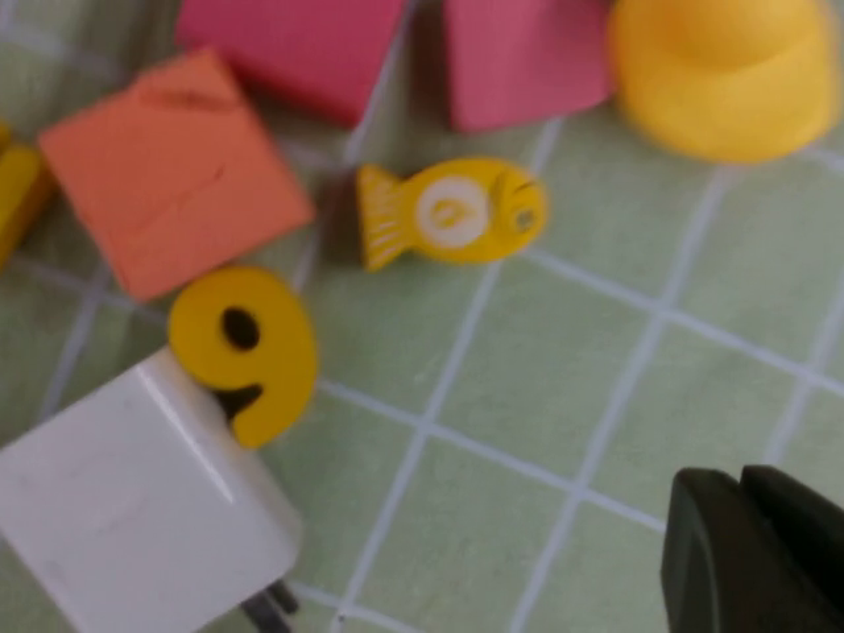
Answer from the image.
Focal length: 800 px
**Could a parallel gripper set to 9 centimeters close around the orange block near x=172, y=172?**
Yep.

